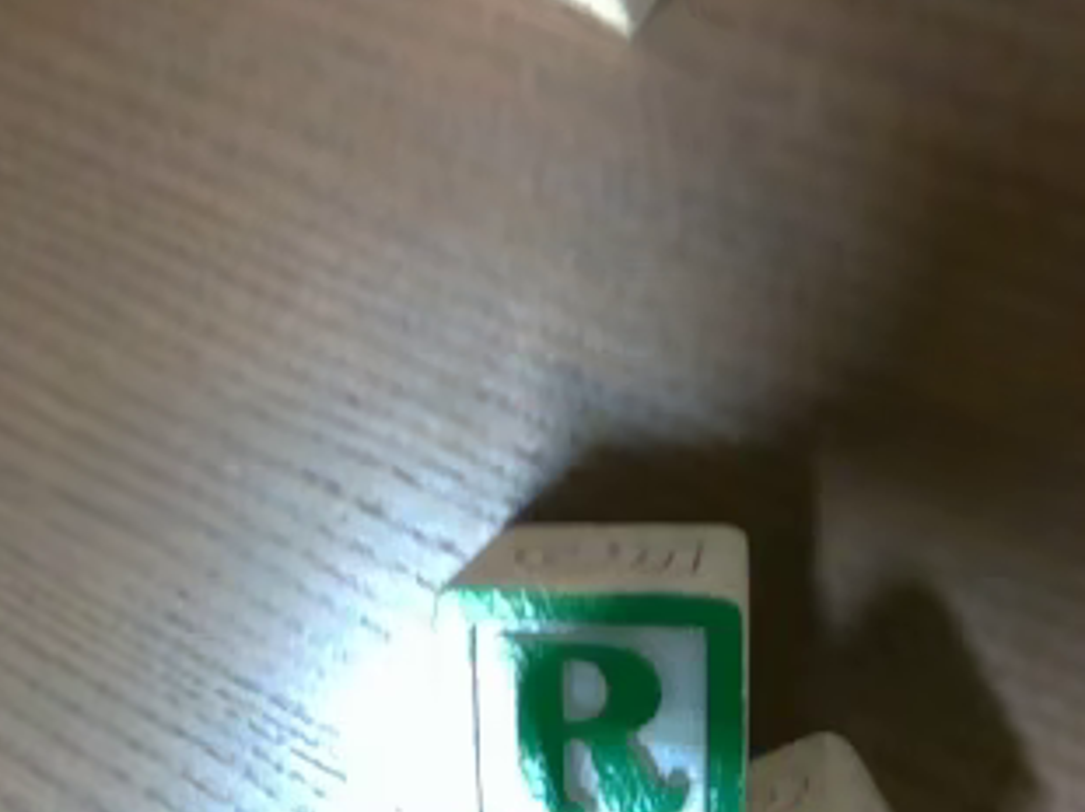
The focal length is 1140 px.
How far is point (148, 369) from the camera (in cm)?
15.1
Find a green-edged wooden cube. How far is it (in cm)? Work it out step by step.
Position in the image: (593, 610)
Edge pixels: (453, 703), (743, 703)
Apparent size = 743 - 453 = 290 px
Physical size ~ 2.8 cm
Distance from the camera = focal length * physical size / apparent size = 1140 * 2.8 / 290 = 11.0 cm
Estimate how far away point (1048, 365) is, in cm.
11.9
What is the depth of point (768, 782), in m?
0.126
